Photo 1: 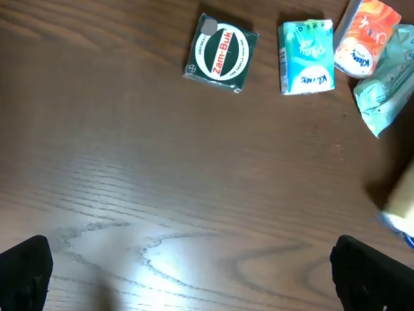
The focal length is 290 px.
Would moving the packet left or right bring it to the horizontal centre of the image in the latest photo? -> left
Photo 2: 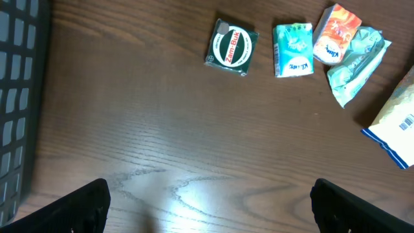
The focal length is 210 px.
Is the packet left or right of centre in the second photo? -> right
